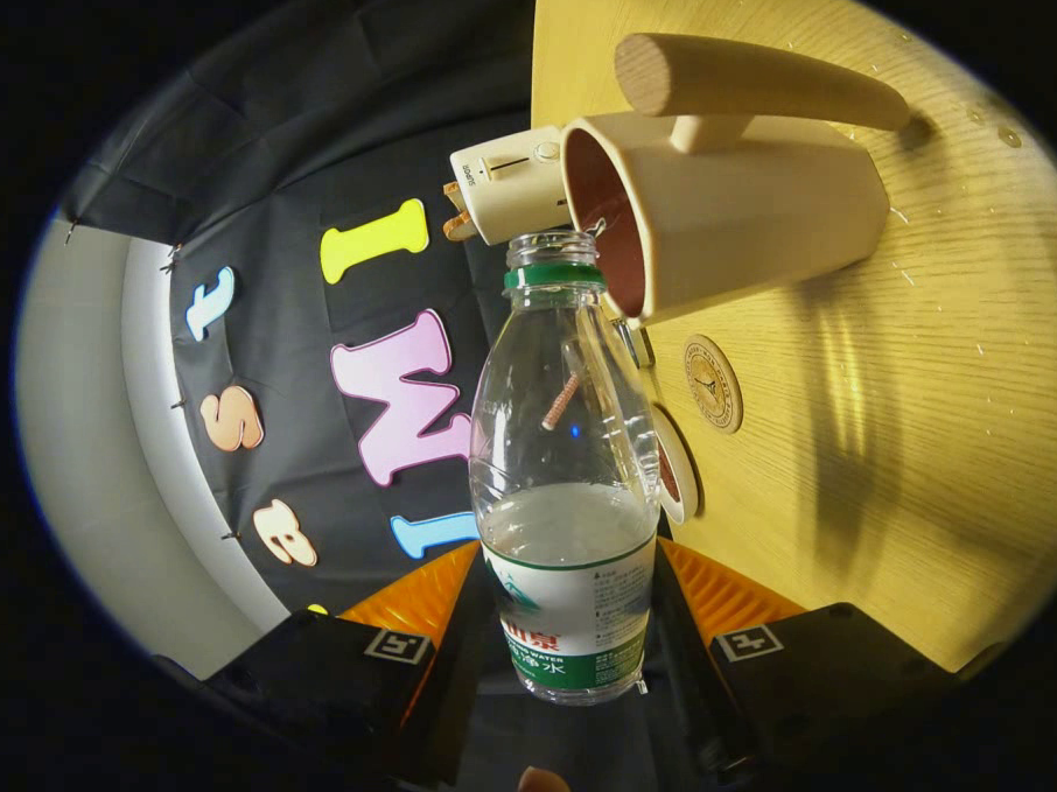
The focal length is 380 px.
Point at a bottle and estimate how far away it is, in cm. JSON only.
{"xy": [565, 472], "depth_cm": 10.0}
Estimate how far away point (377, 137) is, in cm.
67.3
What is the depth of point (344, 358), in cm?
72.2
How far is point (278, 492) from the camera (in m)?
0.741
